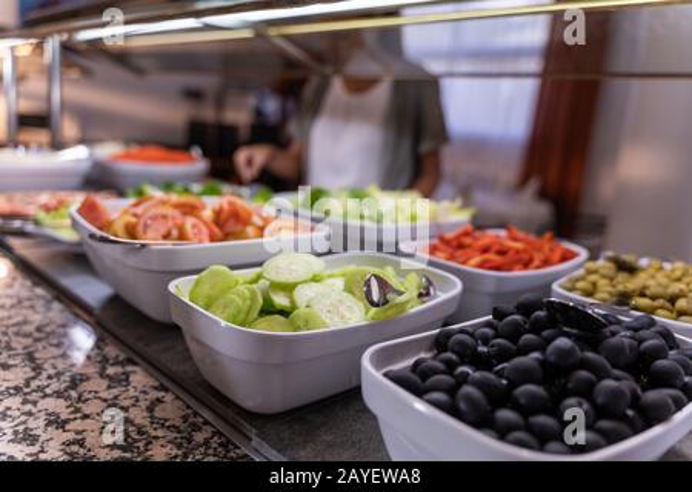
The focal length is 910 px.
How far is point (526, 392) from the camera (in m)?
0.56
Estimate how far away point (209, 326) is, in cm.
66.5
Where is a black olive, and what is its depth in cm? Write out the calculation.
Pixel: (612, 431)
Opposite edges: (594, 425), (632, 434)
Apparent size = √((632 - 594)² + (434 - 425)²) = 39 px
Real size ≈ 2.4 cm
Distance = focal length · real size / apparent size = 910 · 2.4 / 39 = 56.0 cm
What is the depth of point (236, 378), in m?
0.67
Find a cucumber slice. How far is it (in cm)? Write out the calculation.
Pixel: (292, 268)
Opposite edges: (262, 271), (323, 265)
Apparent size = √((323 - 262)² + (271 - 265)²) = 61 px
Real size ≈ 4.9 cm
Distance = focal length · real size / apparent size = 910 · 4.9 / 61 = 73.1 cm
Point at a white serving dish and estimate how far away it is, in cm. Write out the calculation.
Pixel: (299, 354)
Opposite edges: (197, 366), (455, 308)
Apparent size = √((455 - 197)² + (366 - 308)²) = 264 px
Real size ≈ 19.4 cm
Distance = focal length · real size / apparent size = 910 · 19.4 / 264 = 66.9 cm
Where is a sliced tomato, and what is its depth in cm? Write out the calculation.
Pixel: (159, 223)
Opposite edges: (136, 231), (183, 217)
Apparent size = √((183 - 136)² + (231 - 217)²) = 49 px
Real size ≈ 4.6 cm
Distance = focal length · real size / apparent size = 910 · 4.6 / 49 = 85.4 cm
